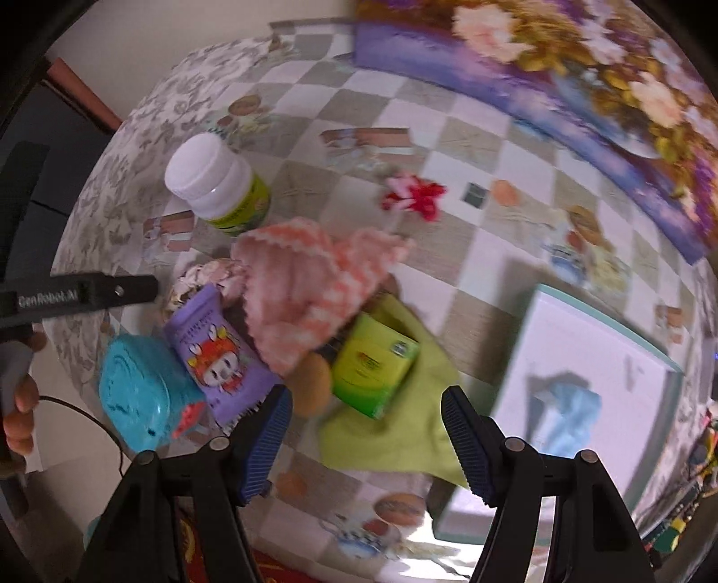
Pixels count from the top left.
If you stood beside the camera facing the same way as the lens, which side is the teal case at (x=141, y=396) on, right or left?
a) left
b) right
a
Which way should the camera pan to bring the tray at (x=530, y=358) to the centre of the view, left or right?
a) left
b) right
b
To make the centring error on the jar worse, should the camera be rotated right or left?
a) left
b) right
b
